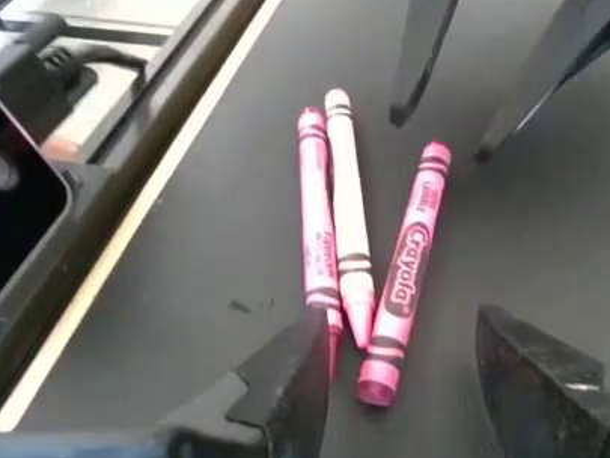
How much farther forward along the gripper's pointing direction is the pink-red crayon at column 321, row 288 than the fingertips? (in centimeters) 1.5 centimeters
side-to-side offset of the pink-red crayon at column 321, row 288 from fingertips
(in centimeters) 2.0 centimeters left
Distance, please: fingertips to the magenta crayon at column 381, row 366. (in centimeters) 0.8 centimeters
